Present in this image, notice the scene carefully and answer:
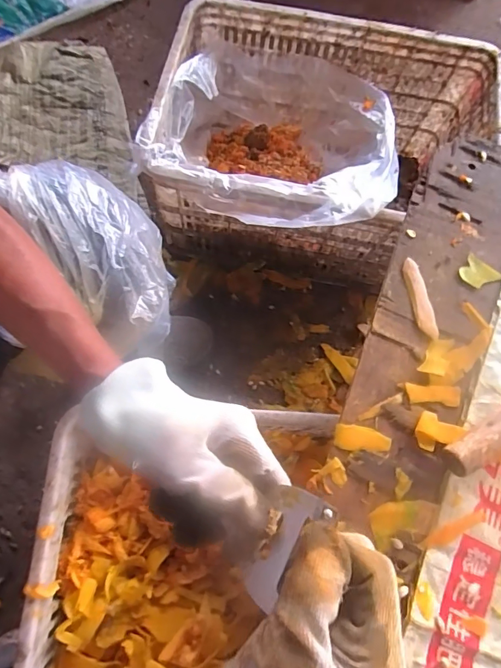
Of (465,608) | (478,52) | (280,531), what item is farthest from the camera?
(478,52)

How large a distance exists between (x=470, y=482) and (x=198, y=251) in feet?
1.975

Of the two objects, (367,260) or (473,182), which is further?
(367,260)

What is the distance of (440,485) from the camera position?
1.441ft

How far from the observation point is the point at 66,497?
515mm

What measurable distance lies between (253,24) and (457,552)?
2.613ft

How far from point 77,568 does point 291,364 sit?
47.1cm

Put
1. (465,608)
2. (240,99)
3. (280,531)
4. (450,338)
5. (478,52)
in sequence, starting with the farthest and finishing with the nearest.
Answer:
(240,99) > (478,52) > (450,338) > (465,608) > (280,531)

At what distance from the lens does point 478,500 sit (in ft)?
1.437

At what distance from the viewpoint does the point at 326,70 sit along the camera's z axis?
0.752 metres

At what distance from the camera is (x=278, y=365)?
0.826 m

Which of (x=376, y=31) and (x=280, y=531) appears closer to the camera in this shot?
(x=280, y=531)

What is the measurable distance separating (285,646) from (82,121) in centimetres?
100.2

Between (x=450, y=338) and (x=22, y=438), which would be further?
(x=22, y=438)

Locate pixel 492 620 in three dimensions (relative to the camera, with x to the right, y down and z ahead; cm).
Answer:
(21.2, 25.1, 41.6)

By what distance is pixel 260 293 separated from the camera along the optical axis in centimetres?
85.0

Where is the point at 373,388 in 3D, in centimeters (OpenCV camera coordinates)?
(12.6, 5.4, 45.8)

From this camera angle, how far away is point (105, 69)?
3.047ft

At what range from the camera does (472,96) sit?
0.761m

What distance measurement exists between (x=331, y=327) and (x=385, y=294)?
359 mm

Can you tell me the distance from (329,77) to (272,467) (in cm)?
75.1

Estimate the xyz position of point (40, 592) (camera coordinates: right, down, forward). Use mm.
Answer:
(-221, 268, 461)

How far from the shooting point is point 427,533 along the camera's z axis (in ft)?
1.408
